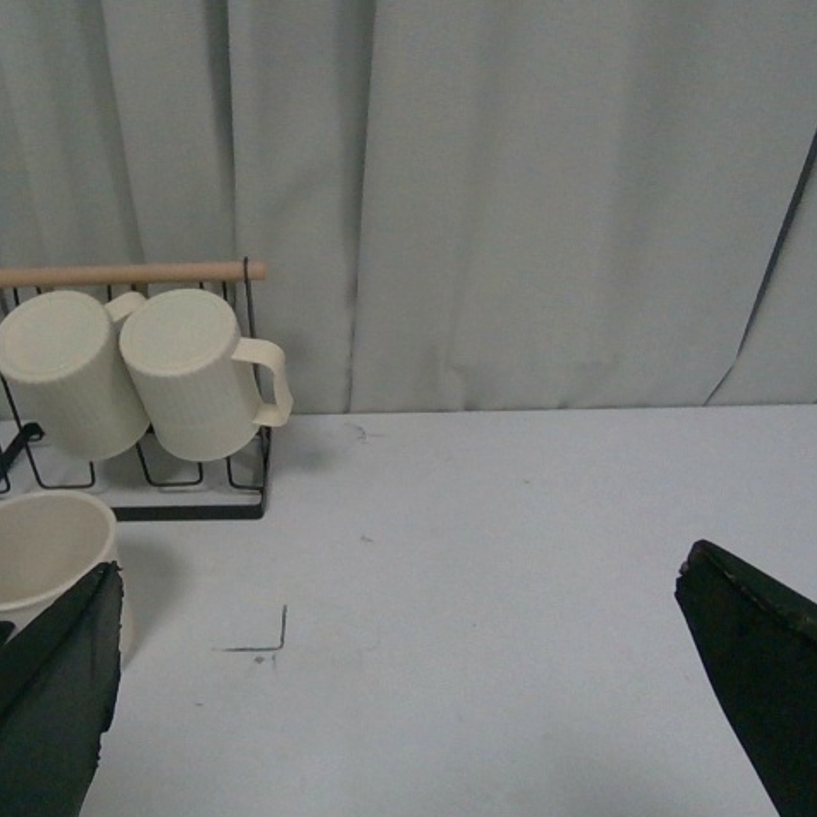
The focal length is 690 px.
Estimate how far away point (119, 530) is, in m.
0.510
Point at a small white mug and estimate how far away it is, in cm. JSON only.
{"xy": [12, 558], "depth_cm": 41.0}
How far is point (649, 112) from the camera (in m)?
0.471
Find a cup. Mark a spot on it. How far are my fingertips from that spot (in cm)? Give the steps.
Where the fingertips would meet: at (370, 566), depth ≈ 10.0 cm
Cup: at (188, 360), depth ≈ 41.7 cm
Ahead = object depth − fingertip depth = 41.7 − 10.0 = 31.7 cm
Right of the fingertips ≈ -8.6 cm
Down from the fingertips ≈ -5.4 cm
Total distance = √(ahead² + right² + down²) = √(31.7² + (-8.6)² + (-5.4)²) = 33.3 cm
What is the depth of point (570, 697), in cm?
37.7
